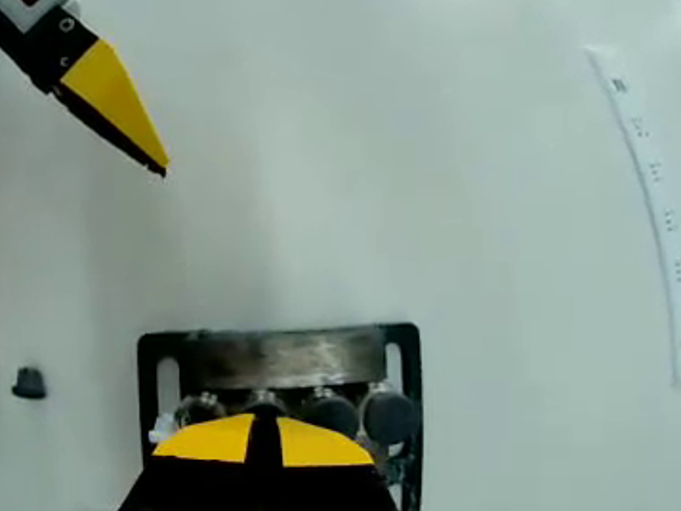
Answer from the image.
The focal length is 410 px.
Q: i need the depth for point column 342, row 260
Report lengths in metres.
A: 0.202 m, roughly.
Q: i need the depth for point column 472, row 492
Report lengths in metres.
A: 0.192 m, roughly.
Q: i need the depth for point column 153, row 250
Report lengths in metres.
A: 0.183 m, roughly.
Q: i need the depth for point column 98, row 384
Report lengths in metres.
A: 0.164 m, roughly.
